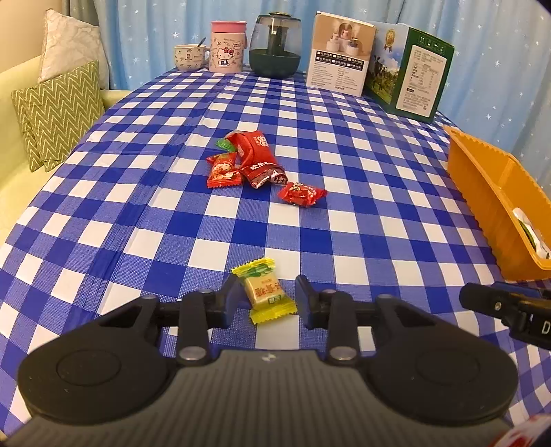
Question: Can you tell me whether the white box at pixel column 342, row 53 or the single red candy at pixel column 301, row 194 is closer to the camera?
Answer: Going with the single red candy.

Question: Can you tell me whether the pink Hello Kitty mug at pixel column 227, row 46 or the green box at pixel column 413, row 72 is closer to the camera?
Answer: Going with the green box.

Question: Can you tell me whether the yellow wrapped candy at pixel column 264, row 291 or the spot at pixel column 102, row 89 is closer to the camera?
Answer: Going with the yellow wrapped candy at pixel column 264, row 291.

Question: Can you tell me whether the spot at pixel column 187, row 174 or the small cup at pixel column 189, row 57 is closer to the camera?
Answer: Going with the spot at pixel column 187, row 174.

